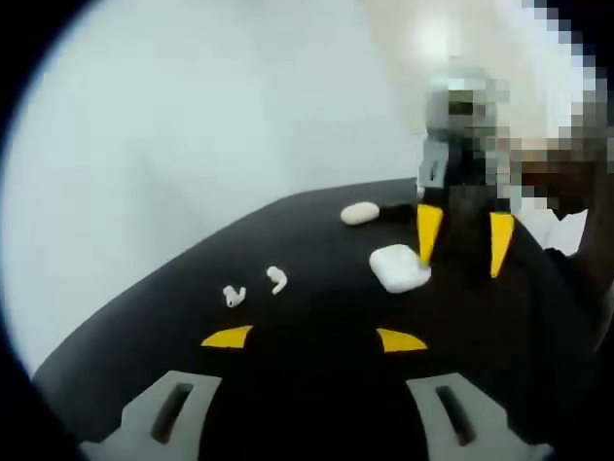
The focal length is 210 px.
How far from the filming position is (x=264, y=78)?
0.662m

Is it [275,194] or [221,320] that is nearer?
[221,320]

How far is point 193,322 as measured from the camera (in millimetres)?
178

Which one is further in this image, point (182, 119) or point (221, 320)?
point (182, 119)

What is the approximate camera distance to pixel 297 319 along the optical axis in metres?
0.154

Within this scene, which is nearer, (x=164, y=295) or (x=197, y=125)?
(x=164, y=295)

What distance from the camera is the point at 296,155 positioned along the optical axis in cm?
76.4

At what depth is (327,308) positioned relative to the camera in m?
0.158

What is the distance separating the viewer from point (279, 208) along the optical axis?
623mm

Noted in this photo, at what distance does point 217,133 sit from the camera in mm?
552

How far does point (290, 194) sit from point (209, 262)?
1.817ft

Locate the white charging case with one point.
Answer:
[398,267]

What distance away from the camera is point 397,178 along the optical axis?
640mm

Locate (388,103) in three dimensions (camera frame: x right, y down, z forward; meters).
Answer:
(0.261, -0.417, 0.542)

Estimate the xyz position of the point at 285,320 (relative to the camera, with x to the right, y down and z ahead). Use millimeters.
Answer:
(-18, 73, 156)

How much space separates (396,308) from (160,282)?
1.287 feet

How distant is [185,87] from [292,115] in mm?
412

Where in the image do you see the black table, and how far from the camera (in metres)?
[318,317], 0.149 metres

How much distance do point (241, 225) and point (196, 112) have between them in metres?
0.379
